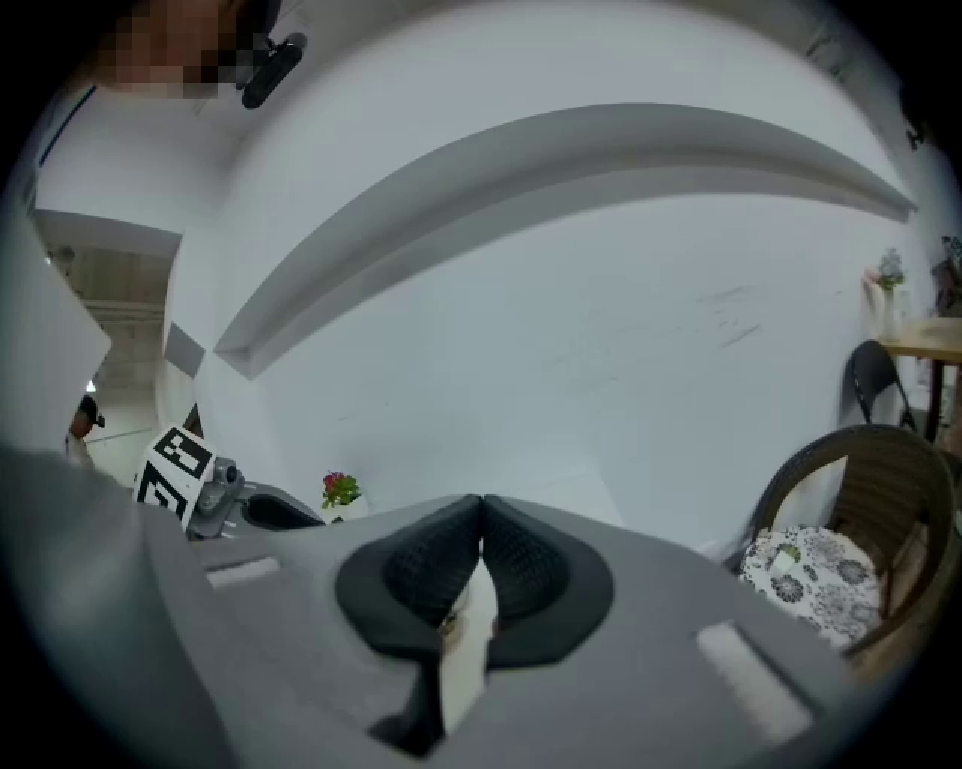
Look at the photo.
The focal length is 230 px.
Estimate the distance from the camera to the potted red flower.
52.0 cm
